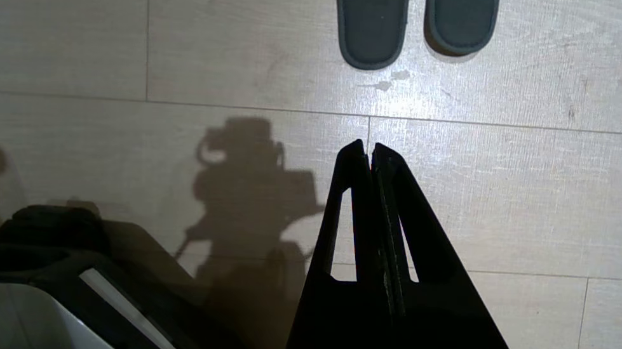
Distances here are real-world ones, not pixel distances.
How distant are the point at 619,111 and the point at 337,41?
14.73 inches

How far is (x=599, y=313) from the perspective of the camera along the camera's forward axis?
534 millimetres

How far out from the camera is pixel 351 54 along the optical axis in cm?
50.1

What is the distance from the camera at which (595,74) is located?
1.617 ft

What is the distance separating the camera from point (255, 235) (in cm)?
54.5

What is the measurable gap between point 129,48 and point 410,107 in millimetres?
359

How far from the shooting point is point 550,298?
21.08 inches

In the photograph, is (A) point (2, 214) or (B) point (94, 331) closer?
(B) point (94, 331)

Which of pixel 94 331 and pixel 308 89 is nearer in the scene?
pixel 94 331

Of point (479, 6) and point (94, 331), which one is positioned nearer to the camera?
point (94, 331)

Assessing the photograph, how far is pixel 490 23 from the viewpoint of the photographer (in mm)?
470

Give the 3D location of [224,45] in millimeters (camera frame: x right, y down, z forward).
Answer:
(-107, -162, 516)

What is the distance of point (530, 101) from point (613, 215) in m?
0.192

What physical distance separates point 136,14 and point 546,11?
1.670 feet

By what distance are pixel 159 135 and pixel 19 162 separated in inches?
7.30

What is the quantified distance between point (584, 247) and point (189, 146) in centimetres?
53.9

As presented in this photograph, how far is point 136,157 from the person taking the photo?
0.540 meters

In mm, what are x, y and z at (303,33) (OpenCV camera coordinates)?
(-9, -176, 508)

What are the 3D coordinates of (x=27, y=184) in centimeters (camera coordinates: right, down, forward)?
(-36.7, 1.3, 55.1)

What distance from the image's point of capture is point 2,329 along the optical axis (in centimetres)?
30.7

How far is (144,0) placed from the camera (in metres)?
0.513
